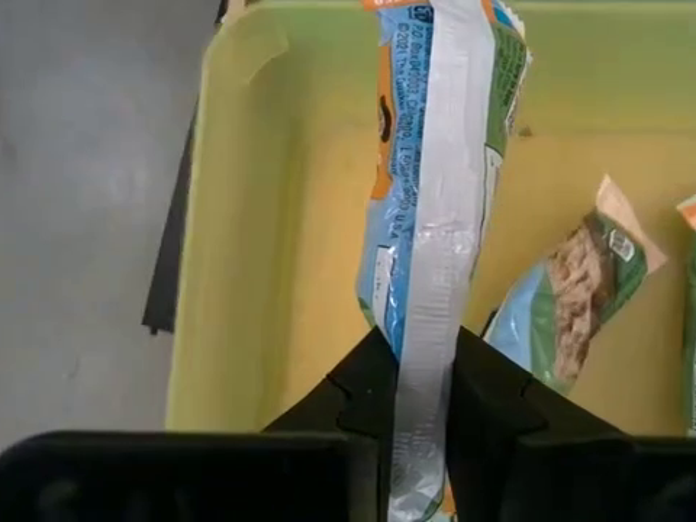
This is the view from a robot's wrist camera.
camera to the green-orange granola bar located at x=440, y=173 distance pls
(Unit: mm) Approximately 79 mm.
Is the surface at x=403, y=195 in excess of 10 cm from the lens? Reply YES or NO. NO
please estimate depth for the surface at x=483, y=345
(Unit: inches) Roughly 3.5 in from the viewpoint.
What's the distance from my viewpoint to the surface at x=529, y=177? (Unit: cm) Close to 16.2 cm.
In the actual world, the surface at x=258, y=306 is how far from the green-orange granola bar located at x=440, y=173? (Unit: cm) Looks like 10.4 cm.
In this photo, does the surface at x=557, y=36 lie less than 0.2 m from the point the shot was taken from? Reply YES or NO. YES
